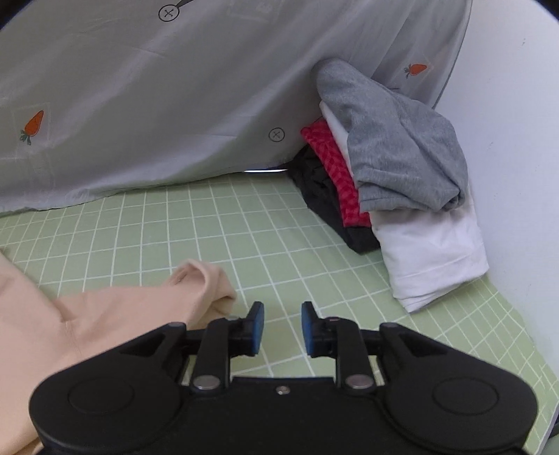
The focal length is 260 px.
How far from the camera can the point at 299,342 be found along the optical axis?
25.0cm

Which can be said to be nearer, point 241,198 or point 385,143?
point 385,143

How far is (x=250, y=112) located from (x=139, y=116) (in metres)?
0.170

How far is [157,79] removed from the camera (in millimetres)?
273

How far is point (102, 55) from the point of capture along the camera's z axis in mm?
211

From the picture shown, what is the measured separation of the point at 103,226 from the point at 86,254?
5.9 centimetres

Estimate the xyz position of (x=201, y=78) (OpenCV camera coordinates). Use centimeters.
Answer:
(-11.8, -23.0, 29.8)

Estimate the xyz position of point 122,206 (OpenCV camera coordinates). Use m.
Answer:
(-0.258, -0.058, 0.349)

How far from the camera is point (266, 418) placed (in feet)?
0.148

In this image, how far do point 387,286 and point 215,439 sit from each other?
329mm

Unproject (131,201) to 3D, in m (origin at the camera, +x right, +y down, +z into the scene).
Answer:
(-0.246, -0.067, 0.361)

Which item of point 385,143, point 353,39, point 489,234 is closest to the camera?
point 385,143

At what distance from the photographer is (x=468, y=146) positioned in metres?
0.382

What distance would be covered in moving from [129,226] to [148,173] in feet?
0.335

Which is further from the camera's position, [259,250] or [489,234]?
[489,234]

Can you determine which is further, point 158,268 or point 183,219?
point 183,219

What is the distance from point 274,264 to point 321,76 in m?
0.285

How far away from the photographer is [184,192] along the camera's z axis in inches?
15.87

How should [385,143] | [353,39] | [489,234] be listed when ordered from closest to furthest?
[385,143] → [353,39] → [489,234]

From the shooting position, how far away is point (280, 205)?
0.422 metres

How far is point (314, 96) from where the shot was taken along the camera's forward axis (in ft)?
1.253

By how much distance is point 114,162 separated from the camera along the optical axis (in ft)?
1.112

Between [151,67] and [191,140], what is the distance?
13.8 cm
